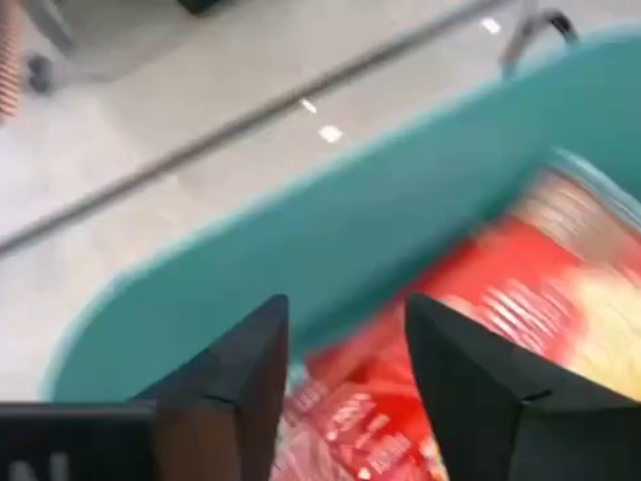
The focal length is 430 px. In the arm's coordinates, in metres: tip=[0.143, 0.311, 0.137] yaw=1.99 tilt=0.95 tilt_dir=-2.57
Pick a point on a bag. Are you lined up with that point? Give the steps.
Bag: pixel (546, 294)
Where the gripper would land if lowered straight down: (379, 404)
Error right in the picture ≈ 0.078 m
Error up in the picture ≈ 0.042 m
Picture right, in the arm's axes = (cos(yaw), sin(yaw)) = (cos(1.99), sin(1.99)) = (-0.407, 0.913)
Picture up, in the arm's axes = (-sin(yaw), cos(yaw)) = (-0.913, -0.407)
Move = error right × picture right + error up × picture up = 0.078 × (-0.407, 0.913) + 0.042 × (-0.913, -0.407) = (-0.070, 0.054) m
New position = tip + move = (0.143, 0.311) + (-0.070, 0.054) = (0.073, 0.365) m
Length of the move = √((-0.070)² + 0.054²) = 0.088 m
Lined up (within 0.02 m)? 0.088 ≥ 0.02, so no
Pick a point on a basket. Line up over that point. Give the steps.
Basket: pixel (345, 229)
Where the gripper would land if lowered straight down: (379, 404)
Error right in the picture ≈ -0.005 m
Error up in the picture ≈ 0.061 m
Picture right, in the arm's axes = (cos(yaw), sin(yaw)) = (cos(1.99), sin(1.99)) = (-0.407, 0.913)
Picture up, in the arm's axes = (-sin(yaw), cos(yaw)) = (-0.913, -0.407)
Move = error right × picture right + error up × picture up = -0.005 × (-0.407, 0.913) + 0.061 × (-0.913, -0.407) = (-0.054, -0.029) m
New position = tip + move = (0.143, 0.311) + (-0.054, -0.029) = (0.089, 0.282) m
Length of the move = √((-0.054)² + (-0.029)²) = 0.061 m
Lined up to begin with (within 0.02 m)? 0.061 ≥ 0.02, so no
